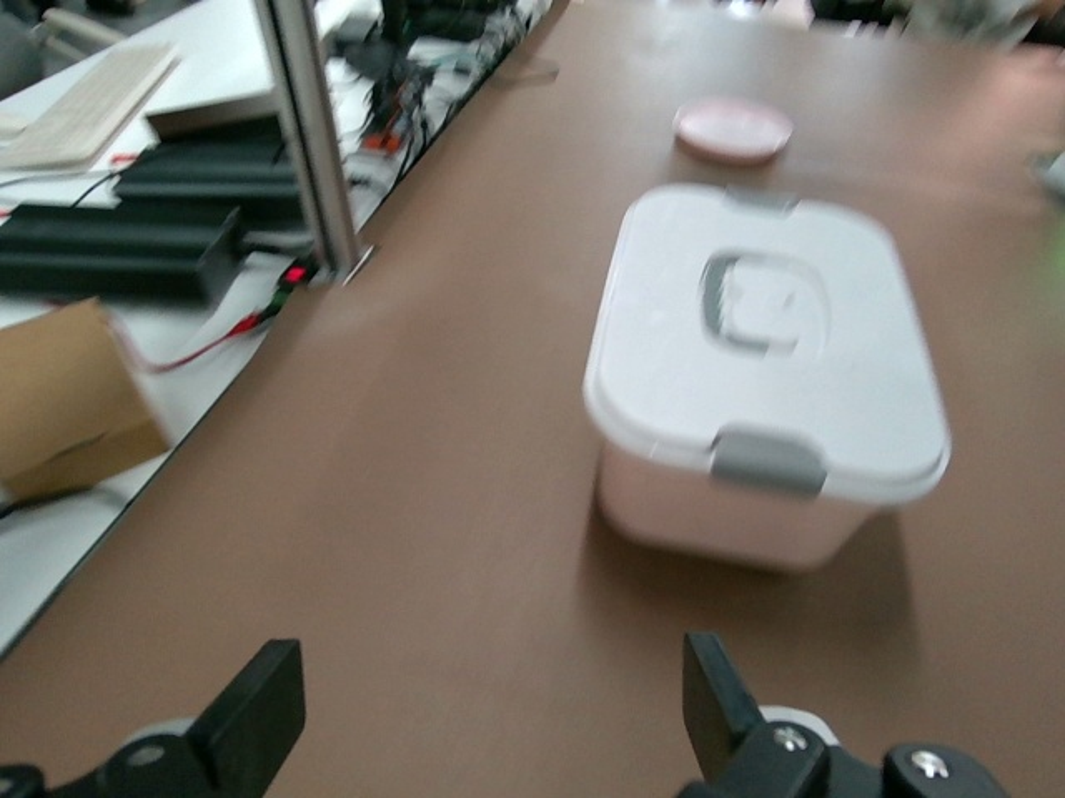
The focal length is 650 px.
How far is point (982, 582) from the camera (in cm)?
50.4
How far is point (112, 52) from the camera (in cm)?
109.0
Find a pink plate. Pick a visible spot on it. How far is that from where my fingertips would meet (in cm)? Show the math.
Where the fingertips would meet: at (497, 649), depth ≈ 16.4 cm
Pink plate: at (733, 127), depth ≈ 103.1 cm
Ahead = object depth - fingertip depth = 103.1 - 16.4 = 86.7 cm
Right of the fingertips ≈ 32.5 cm
Down from the fingertips ≈ -51.2 cm
Total distance = sqrt(ahead^2 + right^2 + down^2) = sqrt(86.7^2 + 32.5^2 + (-51.2)^2) = 105.8 cm
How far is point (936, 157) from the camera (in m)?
1.030
